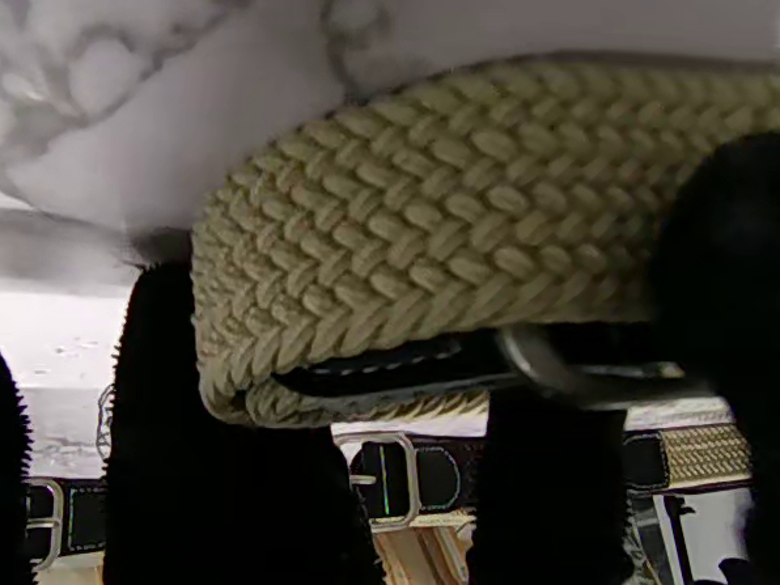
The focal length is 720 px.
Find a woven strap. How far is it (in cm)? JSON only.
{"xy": [450, 210], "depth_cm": 8.4}
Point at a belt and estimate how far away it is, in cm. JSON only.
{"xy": [410, 469], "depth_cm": 31.9}
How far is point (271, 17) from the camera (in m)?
0.078
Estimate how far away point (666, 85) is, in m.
0.086
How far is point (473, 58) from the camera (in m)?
0.085
